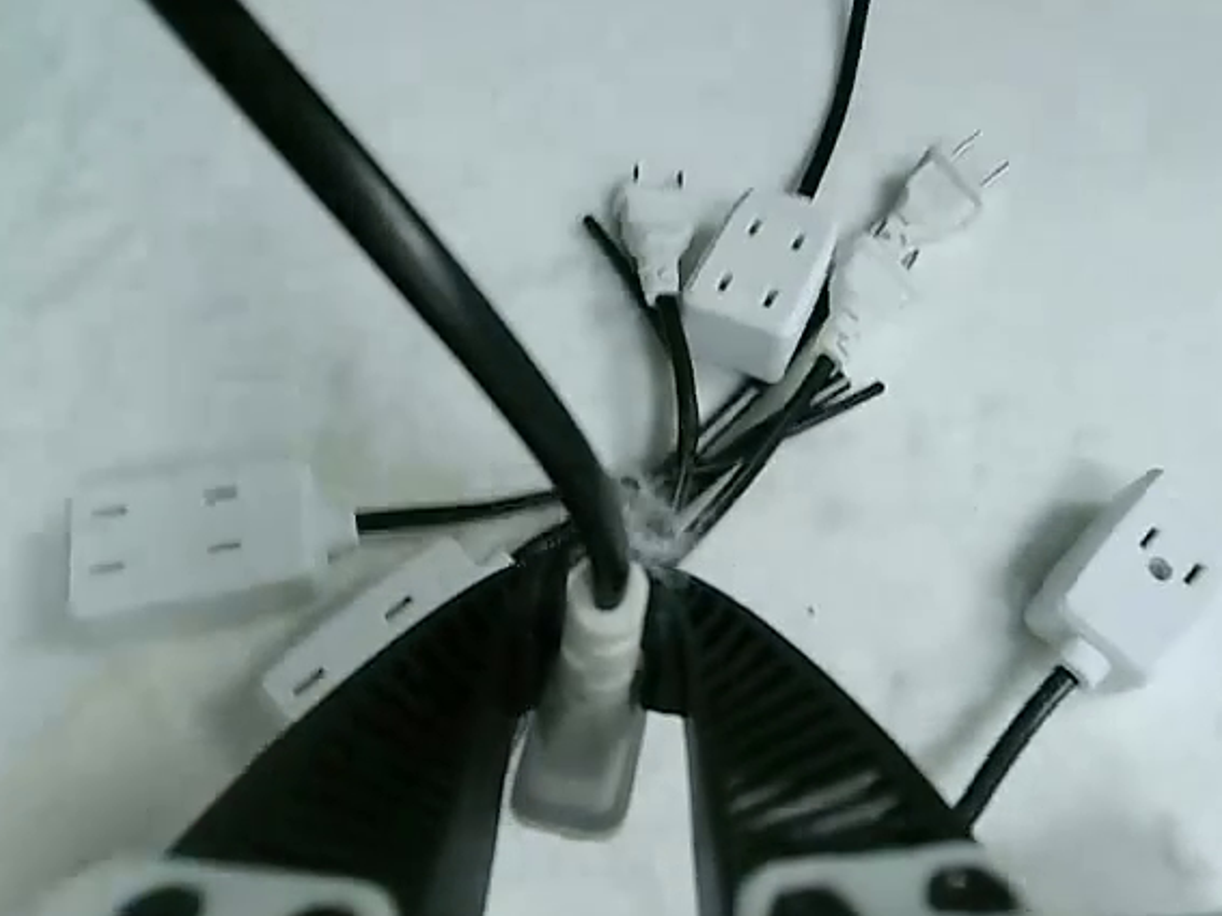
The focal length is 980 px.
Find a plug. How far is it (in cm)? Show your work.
Location: (578, 757)
Edge pixels: (546, 686), (639, 706)
Apparent span = sqrt((639 - 546)^2 + (706 - 686)^2) = 95 px
Physical span: about 1.2 cm
Distance = focal length * physical span / apparent span = 980 * 1.2 / 95 = 12.4 cm
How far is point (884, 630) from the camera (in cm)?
22.7
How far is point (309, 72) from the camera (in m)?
0.296
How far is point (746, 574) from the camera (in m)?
0.230
